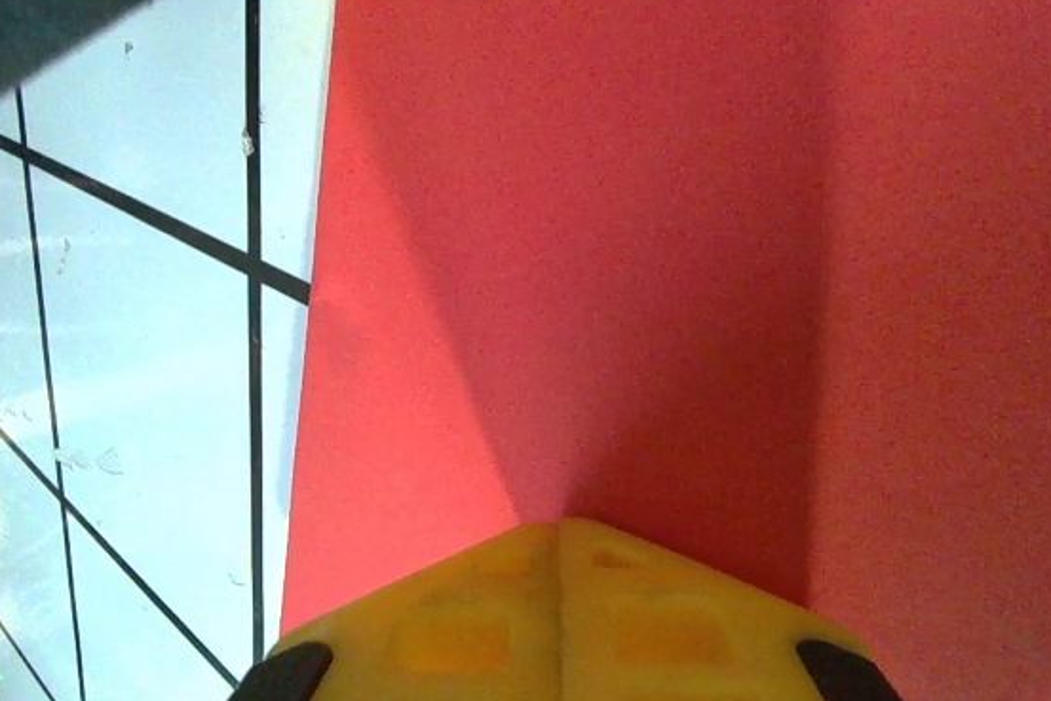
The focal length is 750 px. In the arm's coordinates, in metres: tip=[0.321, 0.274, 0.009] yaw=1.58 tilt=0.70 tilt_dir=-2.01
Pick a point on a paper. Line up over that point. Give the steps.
Paper: pixel (734, 166)
Spot straight below the gripper: (568, 558)
Gap right in the picture ≈ 0.022 m
Gap up in the picture ≈ 0.049 m
Picture right, in the arm's axes = (cos(yaw), sin(yaw)) = (cos(1.58), sin(1.58)) = (-0.009, 1.000)
Picture up, in the arm's axes = (-sin(yaw), cos(yaw)) = (-1.000, -0.009)
Move = gap right * picture right + gap up * picture up = 0.022 * (-0.009, 1.000) + 0.049 * (-1.000, -0.009) = (-0.049, 0.022) m
Goal = tip + move = (0.321, 0.274) + (-0.049, 0.022) = (0.272, 0.296) m
Length of the move = sqrt((-0.049)^2 + 0.022^2) = 0.054 m
Lined up before the move (within 0.02 m)? 0.054 >= 0.02, so no
